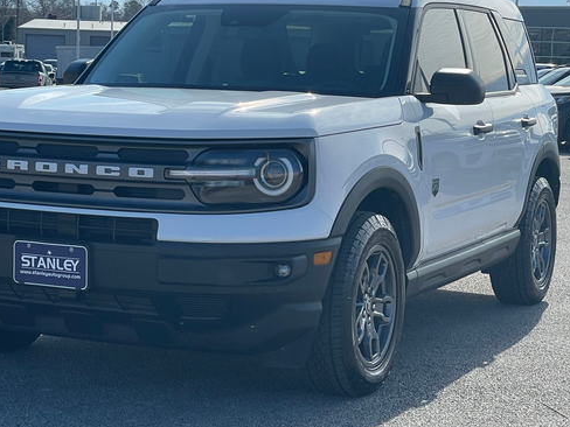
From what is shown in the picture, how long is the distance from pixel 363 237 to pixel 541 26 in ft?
217

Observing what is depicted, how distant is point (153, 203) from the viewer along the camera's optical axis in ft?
14.5

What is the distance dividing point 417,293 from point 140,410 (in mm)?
1668

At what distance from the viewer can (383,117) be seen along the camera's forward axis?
5188 millimetres

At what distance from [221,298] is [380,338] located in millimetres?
1103

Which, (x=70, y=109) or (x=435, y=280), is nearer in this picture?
(x=70, y=109)

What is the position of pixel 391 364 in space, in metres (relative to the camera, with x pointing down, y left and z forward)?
(0.72, -0.51, 5.28)

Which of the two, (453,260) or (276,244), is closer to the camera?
(276,244)

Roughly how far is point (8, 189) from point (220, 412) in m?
1.33

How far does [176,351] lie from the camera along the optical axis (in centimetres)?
582

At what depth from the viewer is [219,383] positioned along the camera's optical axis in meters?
5.25

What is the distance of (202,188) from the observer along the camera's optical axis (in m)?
4.40

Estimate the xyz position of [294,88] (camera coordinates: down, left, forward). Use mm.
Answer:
(-648, -51, 5670)

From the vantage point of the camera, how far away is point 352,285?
15.7ft

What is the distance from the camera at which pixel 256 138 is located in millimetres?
4424

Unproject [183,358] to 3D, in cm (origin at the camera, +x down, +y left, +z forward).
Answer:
(75, 52, 567)

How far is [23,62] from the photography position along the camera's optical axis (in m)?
50.1

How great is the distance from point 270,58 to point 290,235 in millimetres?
1743

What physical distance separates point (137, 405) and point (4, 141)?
51.1 inches

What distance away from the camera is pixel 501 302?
24.8ft
